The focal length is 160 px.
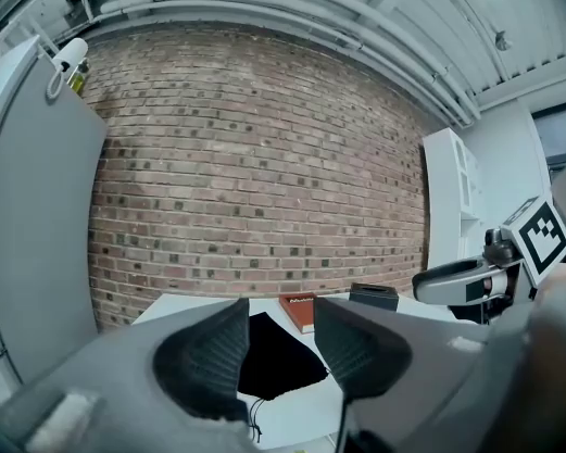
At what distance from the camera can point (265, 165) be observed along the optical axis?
2.428ft

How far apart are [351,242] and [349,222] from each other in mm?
117

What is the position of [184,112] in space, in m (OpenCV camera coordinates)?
(-0.475, -0.550, 0.617)

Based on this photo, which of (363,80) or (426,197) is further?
(426,197)

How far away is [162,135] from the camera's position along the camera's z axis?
1.952 feet

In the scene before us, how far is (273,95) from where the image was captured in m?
0.739

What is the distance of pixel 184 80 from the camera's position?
23.60 inches

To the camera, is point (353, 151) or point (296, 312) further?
point (353, 151)

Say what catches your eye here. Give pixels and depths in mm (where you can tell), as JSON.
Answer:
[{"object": "string", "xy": [252, 418]}, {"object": "bag", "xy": [276, 356], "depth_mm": 361}]

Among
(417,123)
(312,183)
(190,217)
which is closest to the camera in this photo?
(190,217)

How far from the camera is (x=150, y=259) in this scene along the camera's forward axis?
1.969 feet

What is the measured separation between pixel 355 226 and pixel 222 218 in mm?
711

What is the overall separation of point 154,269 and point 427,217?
1876 mm

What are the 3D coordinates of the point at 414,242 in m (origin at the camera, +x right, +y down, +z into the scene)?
(1.009, 0.132, 1.075)

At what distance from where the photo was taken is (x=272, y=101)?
0.739 meters

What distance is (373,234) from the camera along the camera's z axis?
36.82 inches

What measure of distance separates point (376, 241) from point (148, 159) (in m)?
1.308

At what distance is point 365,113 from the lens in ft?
3.021
